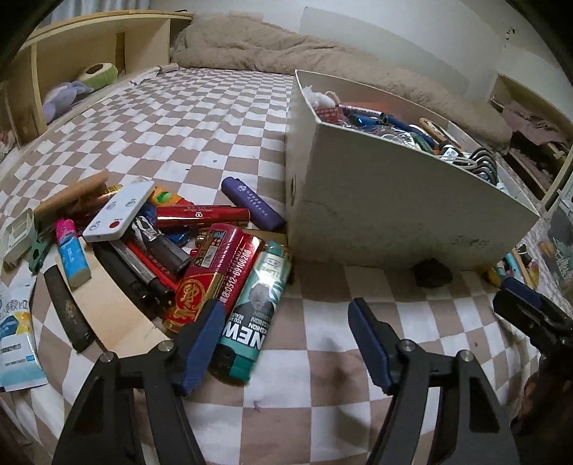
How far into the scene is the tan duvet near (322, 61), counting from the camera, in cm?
68.4

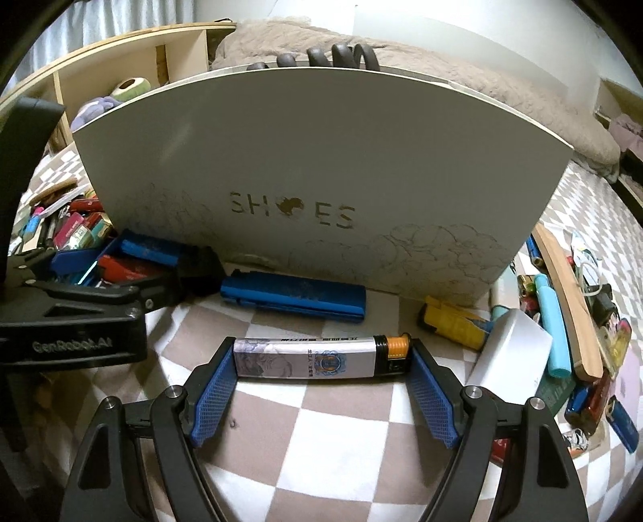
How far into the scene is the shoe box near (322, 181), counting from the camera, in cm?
9.8

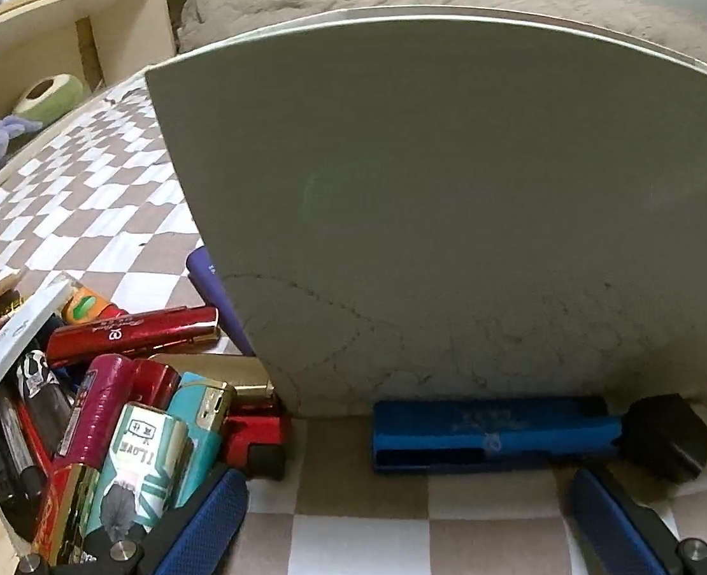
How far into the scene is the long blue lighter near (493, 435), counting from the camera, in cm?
10.1

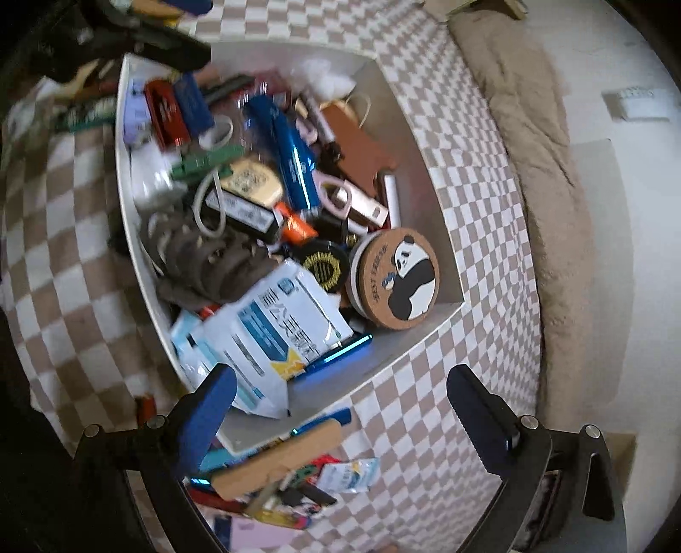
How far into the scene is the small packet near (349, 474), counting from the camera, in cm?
29.2

